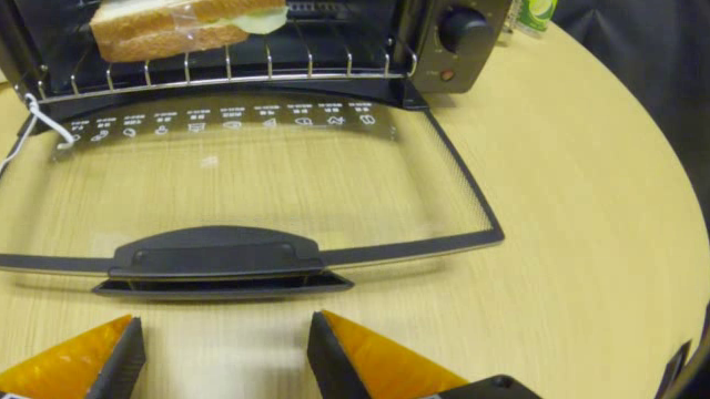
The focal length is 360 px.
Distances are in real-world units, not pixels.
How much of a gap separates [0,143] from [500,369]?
1.281 ft

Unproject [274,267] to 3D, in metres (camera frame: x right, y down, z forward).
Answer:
(-0.032, 0.033, 0.147)

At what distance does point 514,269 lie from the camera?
0.200m

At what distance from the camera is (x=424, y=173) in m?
0.226

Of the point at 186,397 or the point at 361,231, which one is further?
the point at 361,231

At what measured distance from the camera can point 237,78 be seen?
190 millimetres

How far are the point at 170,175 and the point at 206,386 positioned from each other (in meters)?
0.137

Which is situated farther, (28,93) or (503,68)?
(503,68)

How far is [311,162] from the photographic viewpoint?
8.52 inches

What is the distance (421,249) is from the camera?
16.9 centimetres

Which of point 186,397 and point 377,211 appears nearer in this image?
point 186,397

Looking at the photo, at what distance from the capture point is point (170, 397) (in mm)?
124

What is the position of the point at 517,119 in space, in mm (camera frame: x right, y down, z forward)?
(147, -74, 288)

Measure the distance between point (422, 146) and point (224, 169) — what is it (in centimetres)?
12.9

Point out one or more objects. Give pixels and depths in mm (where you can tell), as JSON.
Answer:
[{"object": "white string", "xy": [62, 131]}, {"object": "wire rack", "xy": [232, 68]}, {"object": "bare wooden table", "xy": [575, 244]}, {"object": "door handle", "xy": [213, 254], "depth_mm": 147}, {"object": "toaster oven", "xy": [476, 7], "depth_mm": 186}, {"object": "wrapped sandwich", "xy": [188, 3], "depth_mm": 133}]

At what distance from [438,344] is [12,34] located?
12.24 inches

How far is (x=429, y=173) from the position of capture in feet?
0.744

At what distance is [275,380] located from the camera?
143mm
